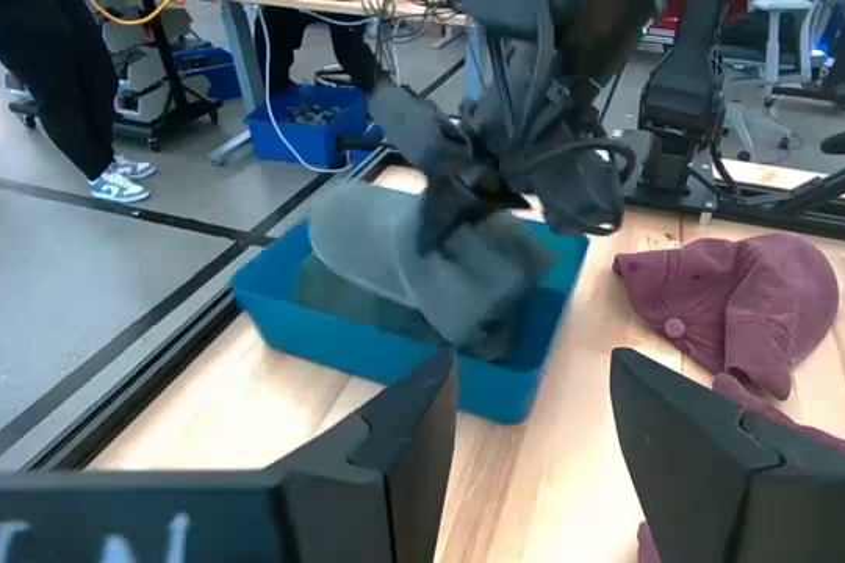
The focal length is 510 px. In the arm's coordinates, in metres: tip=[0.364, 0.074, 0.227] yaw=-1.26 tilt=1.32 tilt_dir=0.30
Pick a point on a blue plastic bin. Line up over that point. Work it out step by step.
Blue plastic bin: at (346, 344)
Spot straight below the gripper: below the picture
Error right in the picture ~ -0.111 m
Error up in the picture ~ 0.205 m
Picture right, in the arm's axes = (cos(yaw), sin(yaw)) = (cos(-1.26), sin(-1.26)) = (0.306, -0.952)
Picture up, in the arm's axes = (-sin(yaw), cos(yaw)) = (0.952, 0.306)
Move = error right * picture right + error up * picture up = -0.111 * (0.306, -0.952) + 0.205 * (0.952, 0.306) = (0.161, 0.168) m
Goal = tip + move = (0.364, 0.074) + (0.161, 0.168) = (0.525, 0.242) m
Distance to move = sqrt(0.161**2 + 0.168**2) = 0.233 m
Lined up before moving (within 0.02 m)? 0.233 >= 0.02, so no
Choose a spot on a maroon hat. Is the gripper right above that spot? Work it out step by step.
Maroon hat: at (739, 297)
Spot straight below the gripper: below the picture
Error right in the picture ~ 0.216 m
Error up in the picture ~ 0.284 m
Picture right, in the arm's axes = (cos(yaw), sin(yaw)) = (cos(-1.26), sin(-1.26)) = (0.306, -0.952)
Picture up, in the arm's axes = (-sin(yaw), cos(yaw)) = (0.952, 0.306)
Move = error right * picture right + error up * picture up = 0.216 * (0.306, -0.952) + 0.284 * (0.952, 0.306) = (0.336, -0.119) m
Goal = tip + move = (0.364, 0.074) + (0.336, -0.119) = (0.700, -0.045) m
Distance to move = sqrt(0.336**2 + (-0.119)**2) = 0.356 m
Lined up (within 0.02 m)? 0.356 >= 0.02, so no
